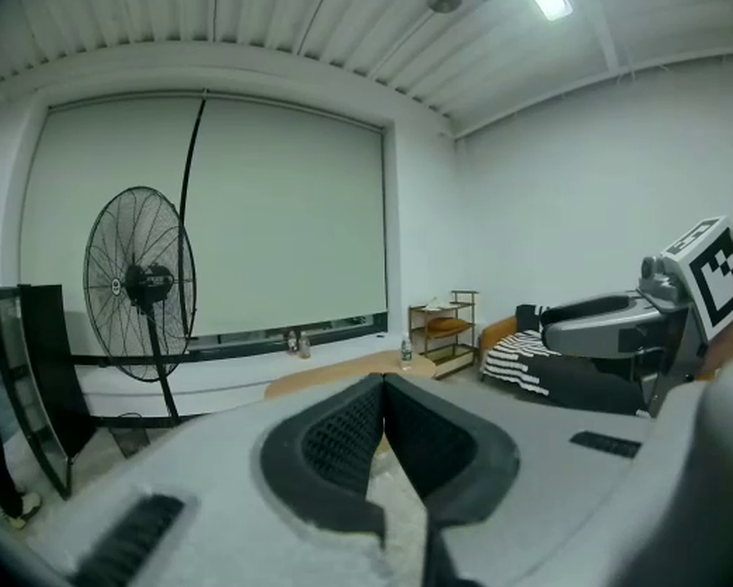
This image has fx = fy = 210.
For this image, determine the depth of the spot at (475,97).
Roughly 154.7 cm from the viewpoint.
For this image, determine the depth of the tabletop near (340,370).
Roughly 130.2 cm from the viewpoint.
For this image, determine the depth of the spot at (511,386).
Roughly 152.8 cm from the viewpoint.
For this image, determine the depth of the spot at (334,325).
Roughly 213.2 cm from the viewpoint.
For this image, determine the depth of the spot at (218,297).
Roughly 140.1 cm from the viewpoint.
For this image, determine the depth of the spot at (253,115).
Roughly 130.7 cm from the viewpoint.
